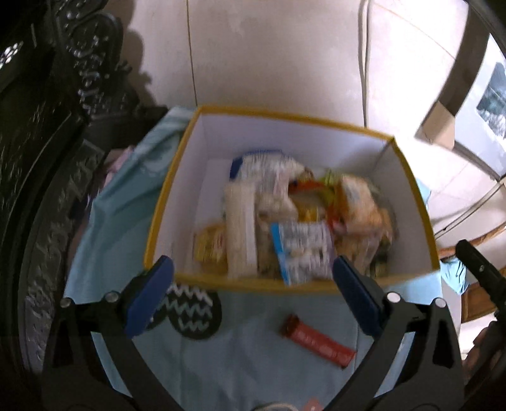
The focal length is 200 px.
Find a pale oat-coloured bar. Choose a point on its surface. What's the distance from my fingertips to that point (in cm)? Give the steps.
Where the fingertips would meet: pixel (251, 252), depth ~ 13.1 cm
Pale oat-coloured bar: pixel (240, 231), depth ~ 19.1 cm
Ahead = object depth - fingertip depth = 19.1 - 13.1 = 6.0 cm
Right of the fingertips ~ -1.1 cm
Down from the fingertips ~ -0.6 cm
Total distance = sqrt(ahead**2 + right**2 + down**2) = sqrt(6.0**2 + (-1.1)**2 + (-0.6)**2) = 6.1 cm
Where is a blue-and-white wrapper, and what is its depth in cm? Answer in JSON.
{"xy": [302, 250], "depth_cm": 19.6}
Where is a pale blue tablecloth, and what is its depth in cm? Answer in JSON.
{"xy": [247, 364], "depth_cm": 19.0}
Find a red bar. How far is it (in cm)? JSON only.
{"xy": [316, 340], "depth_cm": 19.8}
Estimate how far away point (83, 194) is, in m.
0.24
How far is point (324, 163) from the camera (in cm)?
33.5
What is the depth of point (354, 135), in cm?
26.4
